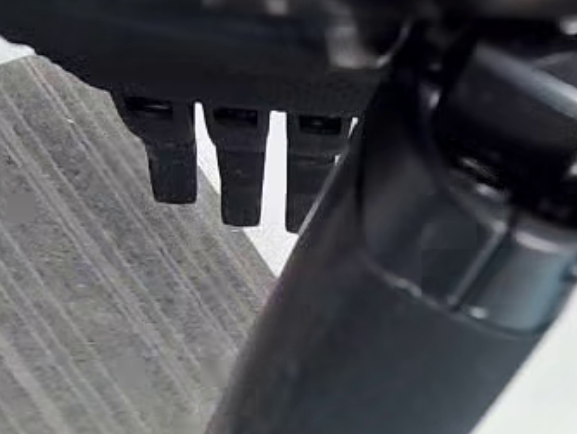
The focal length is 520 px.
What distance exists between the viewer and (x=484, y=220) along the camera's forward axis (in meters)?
0.048

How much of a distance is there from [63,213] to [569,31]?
629 mm

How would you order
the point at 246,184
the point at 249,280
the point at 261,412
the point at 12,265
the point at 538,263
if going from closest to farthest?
1. the point at 538,263
2. the point at 261,412
3. the point at 246,184
4. the point at 12,265
5. the point at 249,280

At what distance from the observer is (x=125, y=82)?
78 millimetres

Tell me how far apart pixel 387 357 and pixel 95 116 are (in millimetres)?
658

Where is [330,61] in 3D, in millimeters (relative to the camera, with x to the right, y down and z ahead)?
(5, -18, 62)

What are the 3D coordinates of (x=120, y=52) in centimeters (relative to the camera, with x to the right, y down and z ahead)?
(-2.1, -2.0, 6.8)

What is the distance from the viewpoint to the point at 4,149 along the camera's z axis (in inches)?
24.22

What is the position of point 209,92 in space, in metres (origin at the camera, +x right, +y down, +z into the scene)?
(-0.011, -0.018, 0.077)

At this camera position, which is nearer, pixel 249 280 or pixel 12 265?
pixel 12 265

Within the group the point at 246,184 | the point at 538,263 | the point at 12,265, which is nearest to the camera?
the point at 538,263

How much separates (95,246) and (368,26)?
60.4 centimetres

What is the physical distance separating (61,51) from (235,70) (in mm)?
22

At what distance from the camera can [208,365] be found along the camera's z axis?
0.612 meters

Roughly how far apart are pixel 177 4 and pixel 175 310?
590mm

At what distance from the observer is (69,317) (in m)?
0.586

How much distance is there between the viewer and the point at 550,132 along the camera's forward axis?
0.050 m

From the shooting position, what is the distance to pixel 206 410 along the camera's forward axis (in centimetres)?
59.7

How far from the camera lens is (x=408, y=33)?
56 millimetres

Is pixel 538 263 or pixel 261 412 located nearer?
pixel 538 263

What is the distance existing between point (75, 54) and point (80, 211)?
0.586 m

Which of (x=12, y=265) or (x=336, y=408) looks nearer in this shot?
(x=336, y=408)

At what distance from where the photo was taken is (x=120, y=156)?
649mm
